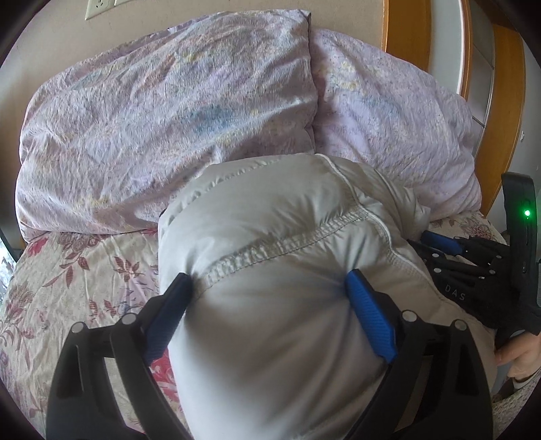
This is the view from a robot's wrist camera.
Operator: I want to know how far the point at 390,166 is from the camera. Report lengths in centimetres.
Robot: About 29.7 cm
Operator: What's the range from the camera to the point at 117,262? Report lengths in centimetres.
Robot: About 21.7 cm
Operator: Distance of the point at 173,86 from the lens? Report lengths in centimetres.
Robot: About 21.3 cm
Operator: How do the point at 288,131 and the point at 361,227 compare, which is closer to the camera?
Robot: The point at 361,227
Operator: Tell me the distance from the camera to the point at 204,291. Report lengths in centimetres.
Robot: About 10.4 cm
Operator: What depth does the camera see the point at 415,237 at? Report lengths in centimetres.
Robot: About 19.7 cm
